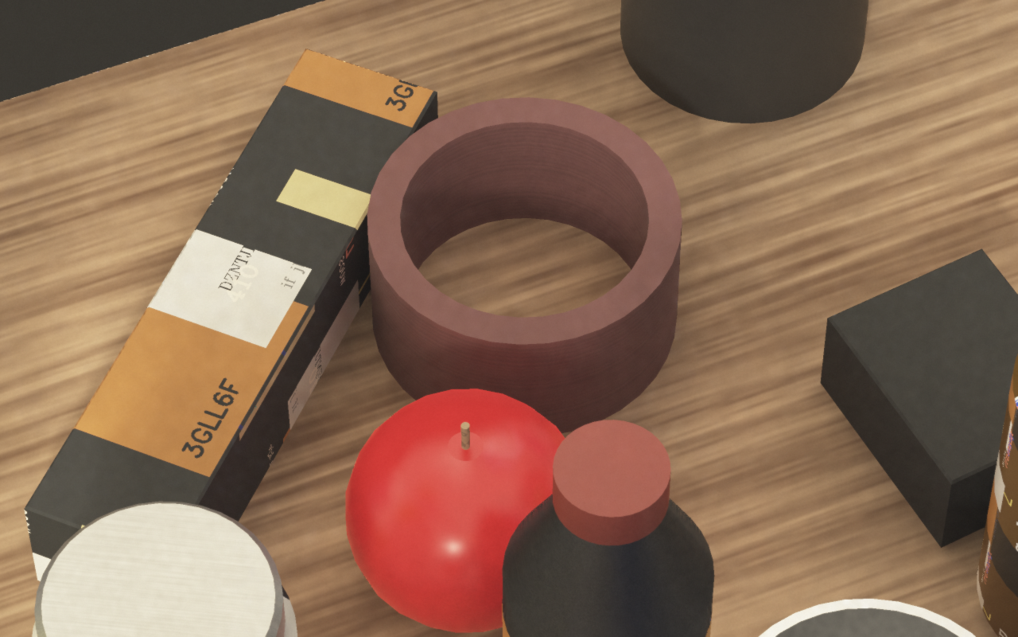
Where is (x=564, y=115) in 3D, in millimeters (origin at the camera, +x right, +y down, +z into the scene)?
(17, -63, 1161)

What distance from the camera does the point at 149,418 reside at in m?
1.102

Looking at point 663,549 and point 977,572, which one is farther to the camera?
point 977,572

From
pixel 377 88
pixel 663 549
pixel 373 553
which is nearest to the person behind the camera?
pixel 663 549

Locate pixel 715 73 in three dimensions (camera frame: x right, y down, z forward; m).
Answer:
(0.067, -0.079, 1.204)

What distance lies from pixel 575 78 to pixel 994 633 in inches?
9.76

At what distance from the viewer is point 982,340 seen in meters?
1.124

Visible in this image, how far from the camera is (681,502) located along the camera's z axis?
113.2 cm

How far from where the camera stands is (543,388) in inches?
44.34

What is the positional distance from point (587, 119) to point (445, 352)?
0.093 metres

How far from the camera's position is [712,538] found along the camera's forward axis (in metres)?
1.124

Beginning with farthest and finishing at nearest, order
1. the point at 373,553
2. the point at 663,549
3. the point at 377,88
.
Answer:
the point at 377,88 > the point at 373,553 > the point at 663,549

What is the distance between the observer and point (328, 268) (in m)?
1.136

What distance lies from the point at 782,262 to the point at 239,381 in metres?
0.187

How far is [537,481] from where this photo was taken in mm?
1064

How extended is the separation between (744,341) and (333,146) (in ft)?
0.467

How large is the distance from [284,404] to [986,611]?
0.220 meters

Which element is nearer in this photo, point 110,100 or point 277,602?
point 277,602

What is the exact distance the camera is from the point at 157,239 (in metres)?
1.193

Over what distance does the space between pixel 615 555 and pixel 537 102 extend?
0.811ft

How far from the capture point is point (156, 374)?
43.77 inches

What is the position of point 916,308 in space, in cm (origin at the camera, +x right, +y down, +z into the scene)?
(12.4, -0.3, 113.2)
